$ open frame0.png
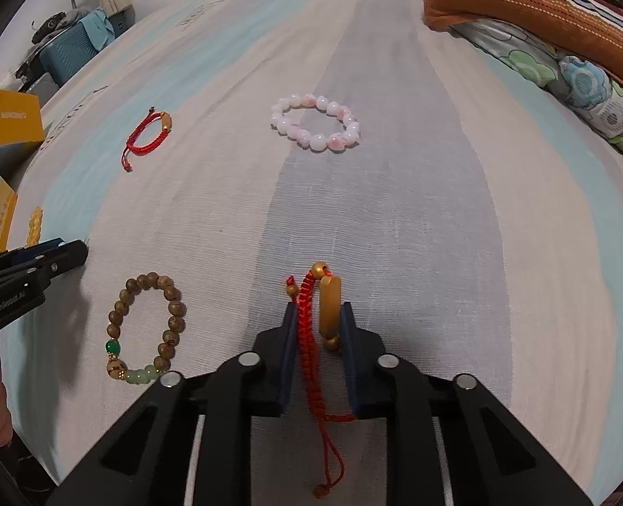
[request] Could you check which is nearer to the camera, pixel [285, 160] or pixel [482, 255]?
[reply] Pixel [482, 255]
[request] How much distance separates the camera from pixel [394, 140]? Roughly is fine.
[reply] About 18 cm
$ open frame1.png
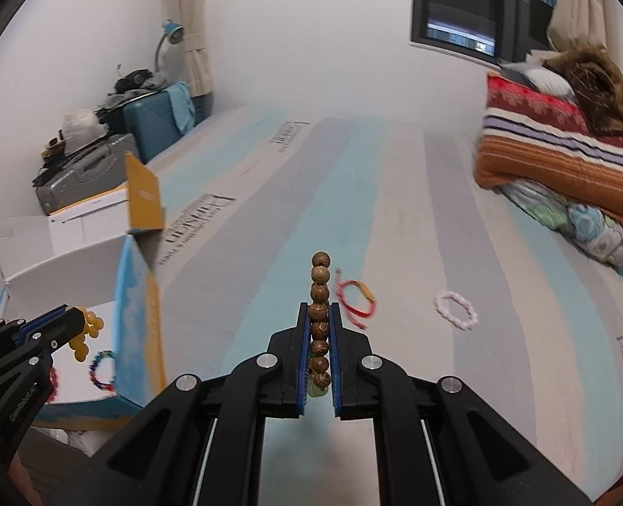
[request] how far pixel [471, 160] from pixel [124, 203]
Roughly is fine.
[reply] About 112 cm
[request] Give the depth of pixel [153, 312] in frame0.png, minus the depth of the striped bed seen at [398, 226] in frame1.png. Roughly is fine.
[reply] -41 cm
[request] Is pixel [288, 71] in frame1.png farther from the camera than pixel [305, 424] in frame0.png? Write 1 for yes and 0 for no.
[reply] 1
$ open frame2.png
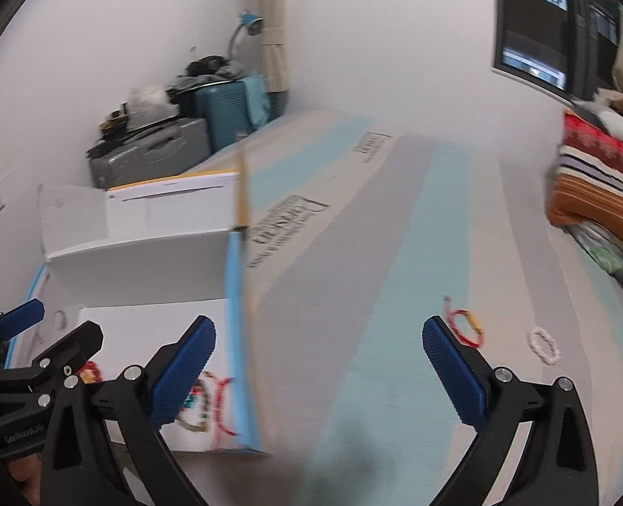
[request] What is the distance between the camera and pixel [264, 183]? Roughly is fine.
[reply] About 66 cm
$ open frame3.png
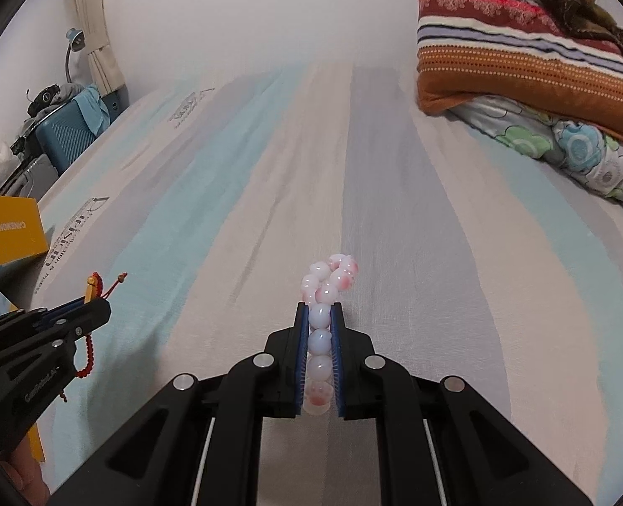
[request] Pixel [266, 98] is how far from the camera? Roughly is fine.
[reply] About 63 cm
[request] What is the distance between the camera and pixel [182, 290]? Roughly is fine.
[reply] About 24 cm
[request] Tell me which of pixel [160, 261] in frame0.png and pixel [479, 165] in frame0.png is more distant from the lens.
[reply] Pixel [479, 165] in frame0.png
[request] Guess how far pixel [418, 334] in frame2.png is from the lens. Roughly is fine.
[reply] About 32 cm
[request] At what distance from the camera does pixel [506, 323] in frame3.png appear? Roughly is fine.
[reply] About 18 cm
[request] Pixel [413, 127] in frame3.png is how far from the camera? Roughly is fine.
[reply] About 47 cm
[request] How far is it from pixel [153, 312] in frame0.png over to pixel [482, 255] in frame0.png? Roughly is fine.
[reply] About 19 cm
